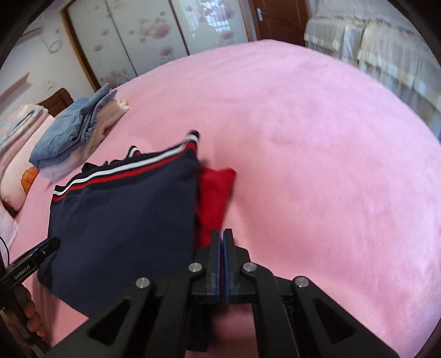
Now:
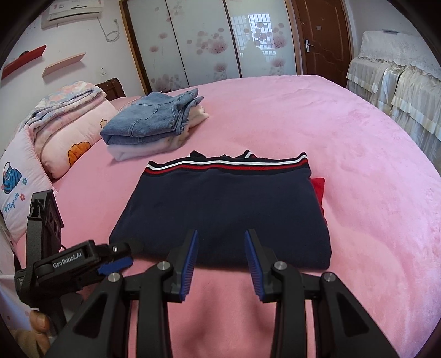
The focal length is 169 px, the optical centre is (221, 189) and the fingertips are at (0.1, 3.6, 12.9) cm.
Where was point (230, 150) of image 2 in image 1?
[123, 150]
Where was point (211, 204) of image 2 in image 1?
[80, 237]
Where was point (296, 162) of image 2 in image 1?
[180, 150]
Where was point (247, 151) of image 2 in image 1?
[133, 147]
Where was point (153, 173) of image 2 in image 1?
[57, 200]
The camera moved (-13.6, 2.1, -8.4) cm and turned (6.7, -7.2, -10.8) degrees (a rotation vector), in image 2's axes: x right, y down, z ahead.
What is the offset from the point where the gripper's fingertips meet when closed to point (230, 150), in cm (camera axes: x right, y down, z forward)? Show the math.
Same point in image 1: (123, 150)
Lens distortion: too large to triangulate
Depth ≈ 36.0 cm
Right of the camera ≈ 2.0 cm
Down from the camera ≈ -8.5 cm
Offset = (right, down, depth) − fingertips = (2.0, -8.5, 36.0) − (0.1, 3.6, 12.9) = (1.9, -12.1, 23.1) cm
Between the fingers? no
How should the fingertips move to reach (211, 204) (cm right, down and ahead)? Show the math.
Same point in image 1: (80, 237)
Lens distortion: too large to triangulate
Depth ≈ 23.4 cm
Right of the camera = (x − centre x) × depth / focal length = (211 − 221) × 23.4 / 169 = -1.4 cm
Down from the camera = (y − centre y) × depth / focal length = (204 − 189) × 23.4 / 169 = 2.1 cm
Offset = (right, down, depth) − fingertips = (-1.4, 2.1, 23.4) − (0.1, 3.6, 12.9) = (-1.5, -1.5, 10.5) cm
Between the fingers? no
